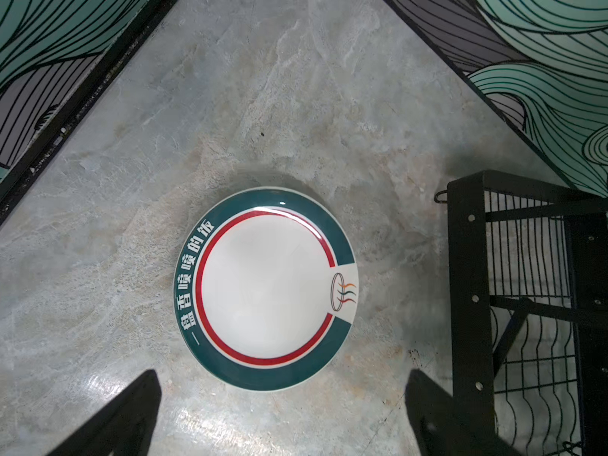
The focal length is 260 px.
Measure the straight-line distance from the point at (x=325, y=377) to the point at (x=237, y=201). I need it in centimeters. 22.1
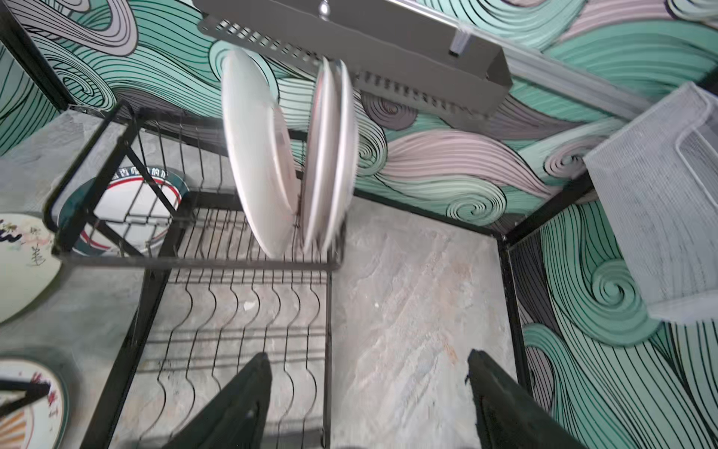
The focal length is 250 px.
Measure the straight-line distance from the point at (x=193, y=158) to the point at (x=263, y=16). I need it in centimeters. 44.1
